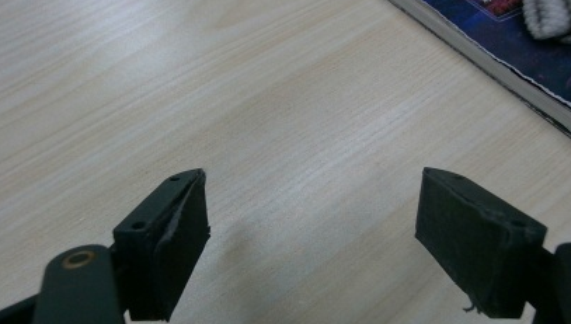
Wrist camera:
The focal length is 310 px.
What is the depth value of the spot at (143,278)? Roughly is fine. 6 centimetres
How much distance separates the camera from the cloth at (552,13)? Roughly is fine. 15 centimetres
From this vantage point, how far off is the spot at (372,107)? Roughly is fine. 14 centimetres
